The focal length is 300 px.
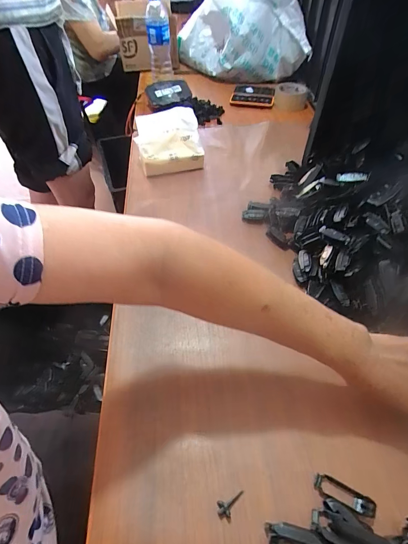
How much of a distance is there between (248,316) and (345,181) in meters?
0.412

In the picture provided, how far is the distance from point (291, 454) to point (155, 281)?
0.248 metres

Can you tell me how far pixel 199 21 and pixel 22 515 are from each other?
1.424m

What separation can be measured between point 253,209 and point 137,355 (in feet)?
1.141

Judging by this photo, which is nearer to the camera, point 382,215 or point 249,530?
point 249,530

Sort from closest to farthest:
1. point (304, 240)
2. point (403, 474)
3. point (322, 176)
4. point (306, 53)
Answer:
point (403, 474) < point (304, 240) < point (322, 176) < point (306, 53)

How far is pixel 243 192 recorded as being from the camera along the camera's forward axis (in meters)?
0.656

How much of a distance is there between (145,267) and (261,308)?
10.7cm

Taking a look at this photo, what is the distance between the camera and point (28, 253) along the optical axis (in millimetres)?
192

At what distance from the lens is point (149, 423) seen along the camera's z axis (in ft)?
1.152

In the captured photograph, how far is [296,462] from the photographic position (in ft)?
1.061

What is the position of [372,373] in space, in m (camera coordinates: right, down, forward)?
(0.165, 0.099, 0.298)

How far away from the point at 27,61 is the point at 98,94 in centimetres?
96.2

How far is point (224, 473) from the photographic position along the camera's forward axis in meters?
0.318

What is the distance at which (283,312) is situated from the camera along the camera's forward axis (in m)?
0.274

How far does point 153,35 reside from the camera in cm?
91.4

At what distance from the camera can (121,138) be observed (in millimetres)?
1414

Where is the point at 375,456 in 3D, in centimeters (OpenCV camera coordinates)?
(18.6, 20.1, 33.0)

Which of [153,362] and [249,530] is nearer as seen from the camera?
[249,530]

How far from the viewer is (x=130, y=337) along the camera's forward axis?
1.346ft

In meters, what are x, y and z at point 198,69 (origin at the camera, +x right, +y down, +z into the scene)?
(-0.020, -0.733, 1.099)

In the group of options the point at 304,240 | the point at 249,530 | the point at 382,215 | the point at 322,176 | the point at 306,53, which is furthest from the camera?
the point at 306,53

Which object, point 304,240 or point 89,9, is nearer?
point 304,240
